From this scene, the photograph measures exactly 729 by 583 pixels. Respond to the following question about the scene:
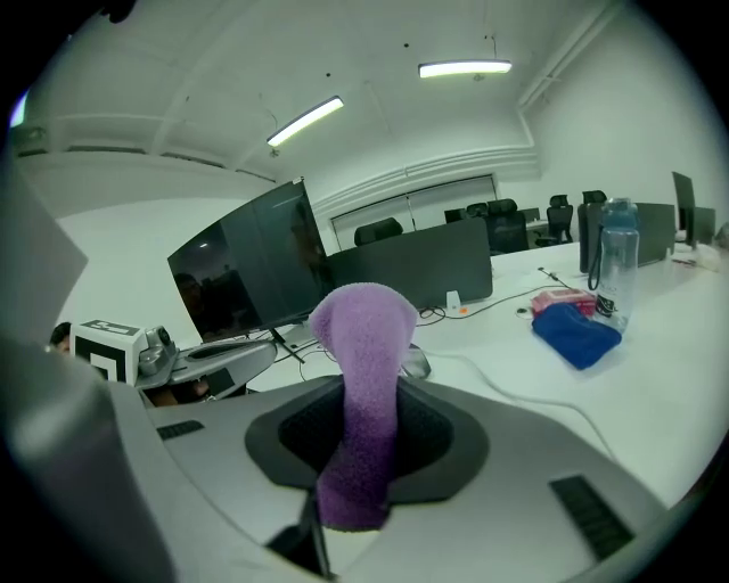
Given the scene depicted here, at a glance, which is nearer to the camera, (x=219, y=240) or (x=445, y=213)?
(x=219, y=240)

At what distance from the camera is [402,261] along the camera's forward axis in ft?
1.633

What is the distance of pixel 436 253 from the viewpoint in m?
0.461

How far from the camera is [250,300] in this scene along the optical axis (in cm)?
46.5

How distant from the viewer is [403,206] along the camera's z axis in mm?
3289

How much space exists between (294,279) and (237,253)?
0.634 ft

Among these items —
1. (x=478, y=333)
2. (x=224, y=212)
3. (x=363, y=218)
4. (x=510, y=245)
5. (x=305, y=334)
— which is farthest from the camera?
(x=363, y=218)

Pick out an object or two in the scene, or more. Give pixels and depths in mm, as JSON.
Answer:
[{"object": "purple cloth", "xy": [367, 364], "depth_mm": 91}]

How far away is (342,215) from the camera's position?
369.7cm

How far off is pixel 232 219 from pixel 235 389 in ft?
1.559

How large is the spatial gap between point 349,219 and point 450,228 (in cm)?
364.5

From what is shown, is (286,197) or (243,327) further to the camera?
(243,327)

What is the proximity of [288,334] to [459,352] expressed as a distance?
624 millimetres

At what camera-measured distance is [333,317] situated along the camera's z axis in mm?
115

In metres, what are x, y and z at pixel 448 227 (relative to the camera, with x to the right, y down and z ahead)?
(0.218, -0.176, 0.425)

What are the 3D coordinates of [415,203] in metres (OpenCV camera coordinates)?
(0.956, -1.795, 3.186)

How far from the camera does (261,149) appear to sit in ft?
7.910

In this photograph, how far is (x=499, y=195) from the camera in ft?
8.015
